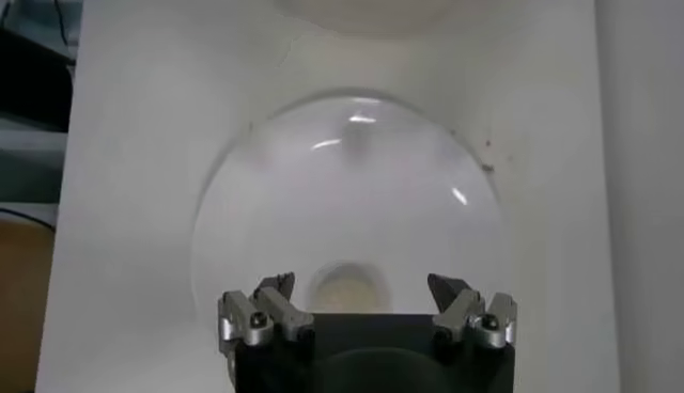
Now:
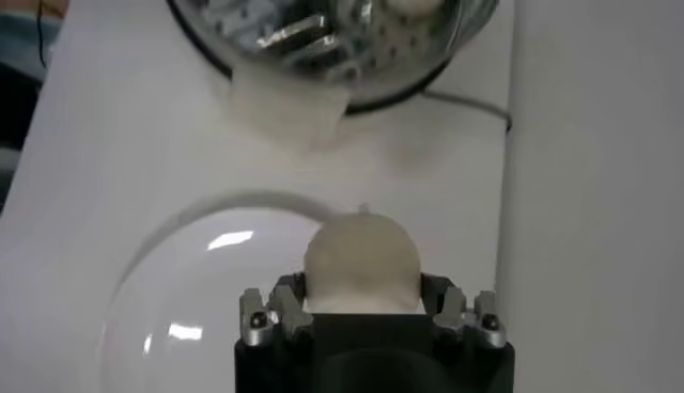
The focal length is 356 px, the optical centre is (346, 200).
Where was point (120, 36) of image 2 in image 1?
out of view
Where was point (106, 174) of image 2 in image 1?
[165, 88]
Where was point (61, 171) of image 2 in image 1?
[119, 90]
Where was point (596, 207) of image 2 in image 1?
out of view
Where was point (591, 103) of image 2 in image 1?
out of view
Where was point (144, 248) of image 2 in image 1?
[219, 162]
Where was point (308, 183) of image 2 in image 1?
[382, 74]
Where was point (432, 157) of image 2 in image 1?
[514, 32]
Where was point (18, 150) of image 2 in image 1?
[61, 130]
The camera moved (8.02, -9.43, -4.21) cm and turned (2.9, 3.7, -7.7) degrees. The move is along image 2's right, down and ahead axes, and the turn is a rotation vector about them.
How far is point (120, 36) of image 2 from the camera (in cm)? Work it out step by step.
Same point in image 1: out of view, so can't triangulate
Depth ≈ 43.2 cm
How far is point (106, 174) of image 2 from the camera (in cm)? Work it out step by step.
Same point in image 1: (165, 88)
Lens distortion: small
Corrected for the turn = (165, 88) rotated by (-2.9, -3.7, 7.7) degrees = (154, 79)
Parallax in y = 79 - 174 = -95 px
Pixels from centre = 79 - 200 = -121 px
Depth = (focal length * move down - pixels from centre * move ahead) / parallax = (356 * (-9.43) - (-121) * (-4.21)) / (-95) = (-3357.08 - 509.41) / (-95) = -3866.49 / (-95) = 40.7 cm
